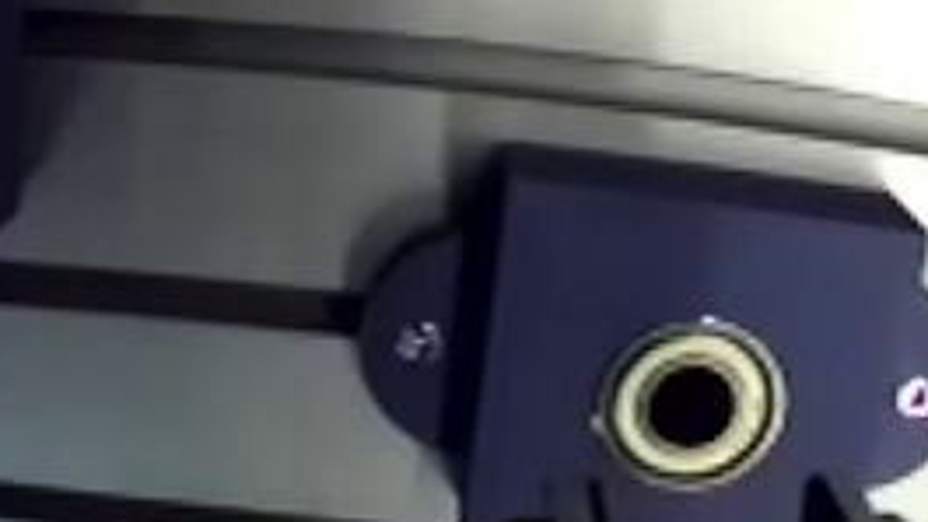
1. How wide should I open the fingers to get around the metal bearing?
0.032m.
